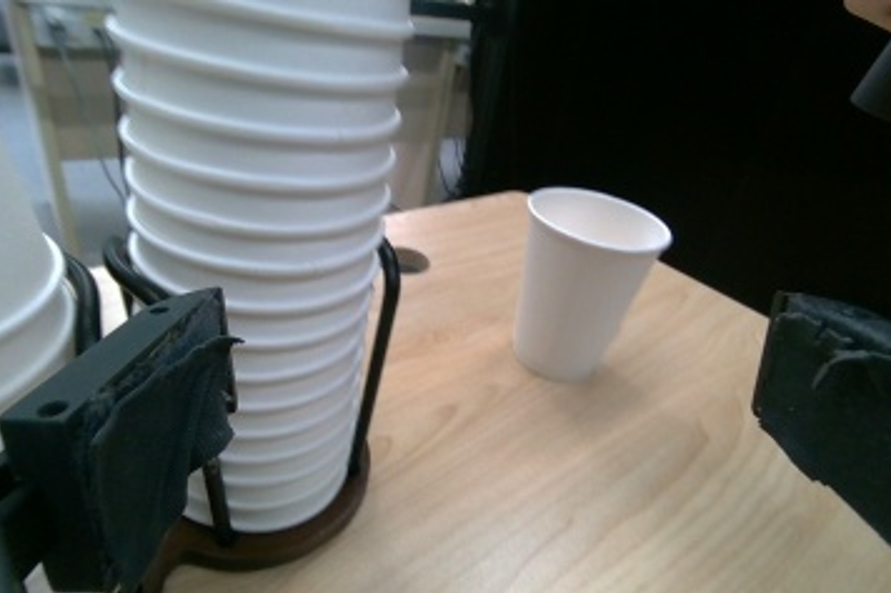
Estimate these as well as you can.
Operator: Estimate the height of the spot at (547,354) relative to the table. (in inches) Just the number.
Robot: 0.8
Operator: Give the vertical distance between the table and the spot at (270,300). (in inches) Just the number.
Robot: 5.2
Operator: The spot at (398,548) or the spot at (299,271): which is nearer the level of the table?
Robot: spot at (398,548)
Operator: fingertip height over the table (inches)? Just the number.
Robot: 6.4
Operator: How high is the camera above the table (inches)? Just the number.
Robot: 9.0
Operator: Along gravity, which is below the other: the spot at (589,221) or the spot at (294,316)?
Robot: spot at (589,221)
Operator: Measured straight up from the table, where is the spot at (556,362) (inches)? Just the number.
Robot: 0.6
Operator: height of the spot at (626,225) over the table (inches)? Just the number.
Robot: 3.9
